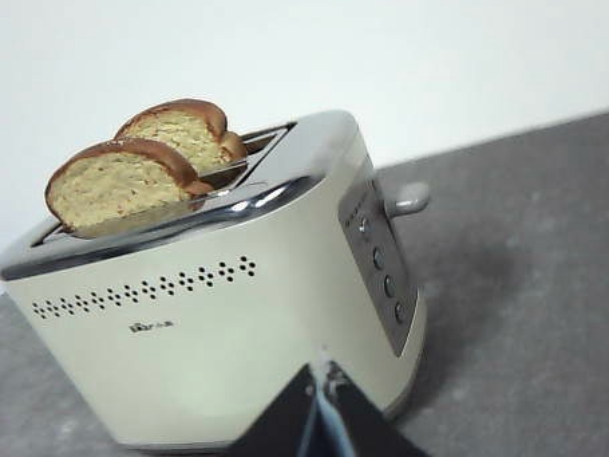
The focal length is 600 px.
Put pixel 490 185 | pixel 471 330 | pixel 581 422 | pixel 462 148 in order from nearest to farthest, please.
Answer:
pixel 581 422
pixel 471 330
pixel 490 185
pixel 462 148

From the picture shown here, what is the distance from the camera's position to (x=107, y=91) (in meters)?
0.865

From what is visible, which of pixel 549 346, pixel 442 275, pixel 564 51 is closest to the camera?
pixel 549 346

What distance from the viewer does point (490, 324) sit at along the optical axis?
43.5cm

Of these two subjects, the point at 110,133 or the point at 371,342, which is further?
the point at 110,133

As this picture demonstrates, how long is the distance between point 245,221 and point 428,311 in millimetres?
225

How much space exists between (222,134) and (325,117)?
0.235ft

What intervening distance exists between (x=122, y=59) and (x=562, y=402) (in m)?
0.710

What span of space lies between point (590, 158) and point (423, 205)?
31.7cm

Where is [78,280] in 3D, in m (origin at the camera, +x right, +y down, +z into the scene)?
(-0.135, 0.031, 0.364)

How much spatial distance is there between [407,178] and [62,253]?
485 mm

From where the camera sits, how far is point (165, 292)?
0.347 meters

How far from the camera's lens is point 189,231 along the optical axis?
0.325 metres

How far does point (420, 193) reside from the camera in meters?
0.381

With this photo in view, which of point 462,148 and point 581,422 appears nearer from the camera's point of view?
point 581,422

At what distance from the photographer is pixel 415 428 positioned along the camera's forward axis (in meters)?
0.373

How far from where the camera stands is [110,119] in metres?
0.886

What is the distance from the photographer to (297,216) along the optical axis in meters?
0.317

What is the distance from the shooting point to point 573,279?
0.444m

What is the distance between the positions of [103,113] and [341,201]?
641 millimetres

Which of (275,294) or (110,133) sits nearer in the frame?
(275,294)

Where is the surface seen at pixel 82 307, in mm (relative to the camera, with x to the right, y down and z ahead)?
(-137, 49, 376)

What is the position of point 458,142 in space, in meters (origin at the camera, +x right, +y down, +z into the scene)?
(0.197, -0.110, 0.777)
